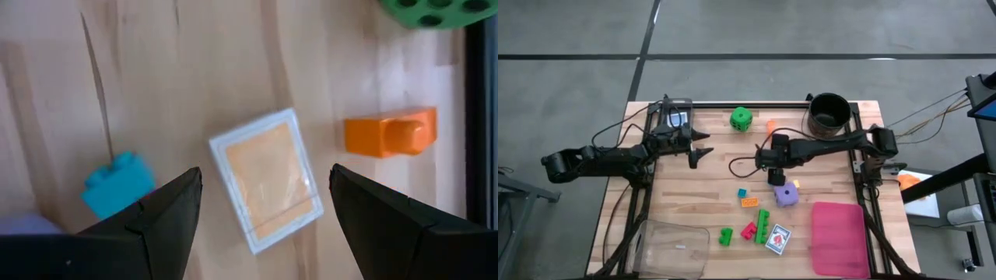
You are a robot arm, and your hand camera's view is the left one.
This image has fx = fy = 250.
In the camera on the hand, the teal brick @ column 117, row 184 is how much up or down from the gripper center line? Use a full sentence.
According to the wrist camera, the teal brick @ column 117, row 184 sits relative to the claw's center line at 18 mm down.
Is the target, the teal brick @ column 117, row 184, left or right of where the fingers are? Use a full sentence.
With respect to the fingers, the teal brick @ column 117, row 184 is located on the left.
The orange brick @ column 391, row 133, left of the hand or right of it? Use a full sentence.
To line up with the orange brick @ column 391, row 133, the gripper must shift right.
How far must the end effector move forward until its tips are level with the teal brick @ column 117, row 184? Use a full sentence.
The approach depth from the fingertips to the teal brick @ column 117, row 184 is about 26 mm.
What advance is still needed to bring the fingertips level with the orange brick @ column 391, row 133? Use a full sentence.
Measured along the approach axis, the fingertips are short of the orange brick @ column 391, row 133 by 84 mm.
